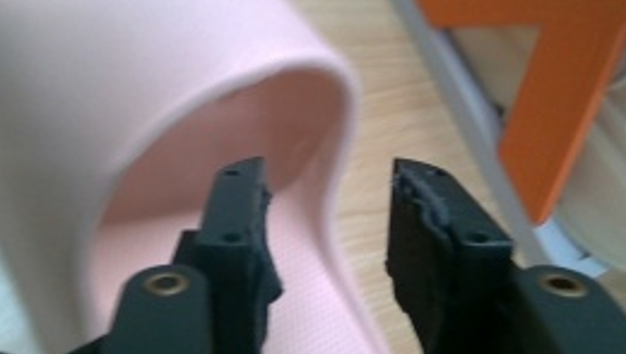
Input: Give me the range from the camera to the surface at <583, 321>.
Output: 2.6in
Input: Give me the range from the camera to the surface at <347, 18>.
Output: 10.3in
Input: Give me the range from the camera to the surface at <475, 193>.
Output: 9.8in
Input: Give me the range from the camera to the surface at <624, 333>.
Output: 2.6in
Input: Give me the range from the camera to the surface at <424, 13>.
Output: 10.4in
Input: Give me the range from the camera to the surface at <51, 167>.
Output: 4.6in
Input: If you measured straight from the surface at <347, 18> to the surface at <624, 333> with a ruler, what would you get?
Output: 8.7in
